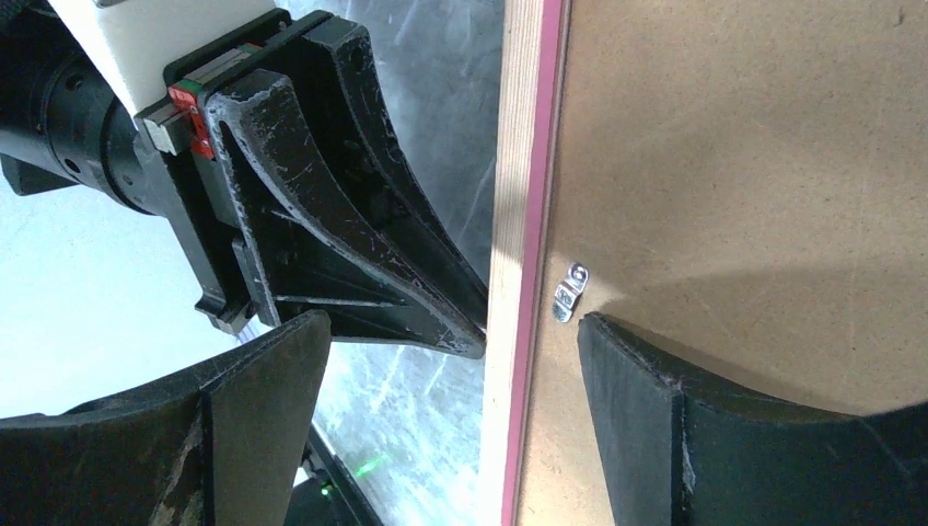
- How far left or right should I steer the arm to line up with the metal turn clip, in centimeters? Answer in a sentence.
- Compared with the fingertips, the metal turn clip sits off to the side by 3.8 cm right.
- Report the distance the metal turn clip lies ahead of the fingertips along the gripper's heading. Measure in centimeters. Answer in a sentence.
- For the fingertips to be even with the metal turn clip, the arm must advance 1.1 cm.
